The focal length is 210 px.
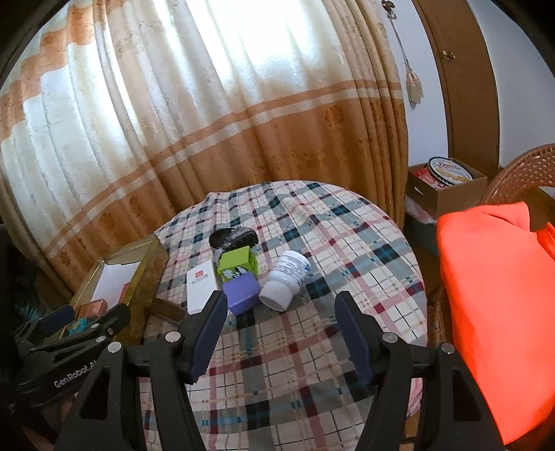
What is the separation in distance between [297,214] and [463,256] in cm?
31.5

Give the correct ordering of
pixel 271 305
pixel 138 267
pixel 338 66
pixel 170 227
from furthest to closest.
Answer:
1. pixel 338 66
2. pixel 170 227
3. pixel 138 267
4. pixel 271 305

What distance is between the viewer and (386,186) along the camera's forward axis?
75.3 cm

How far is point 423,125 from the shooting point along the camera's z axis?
78.2 cm

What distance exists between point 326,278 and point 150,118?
679 mm

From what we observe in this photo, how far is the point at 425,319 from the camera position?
0.443 feet

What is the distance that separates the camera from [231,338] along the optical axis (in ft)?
0.64

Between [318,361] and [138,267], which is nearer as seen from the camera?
[318,361]

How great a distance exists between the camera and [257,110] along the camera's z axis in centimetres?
55.6

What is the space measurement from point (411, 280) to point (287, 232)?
184mm

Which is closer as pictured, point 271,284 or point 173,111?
point 271,284

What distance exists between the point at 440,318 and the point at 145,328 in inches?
18.65

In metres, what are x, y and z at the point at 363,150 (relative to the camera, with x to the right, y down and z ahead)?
(0.294, -0.314, 0.666)

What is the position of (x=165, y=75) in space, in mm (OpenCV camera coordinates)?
(-340, -486, 423)

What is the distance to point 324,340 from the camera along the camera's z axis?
0.518 ft

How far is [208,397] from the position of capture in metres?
0.14

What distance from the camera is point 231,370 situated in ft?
0.54
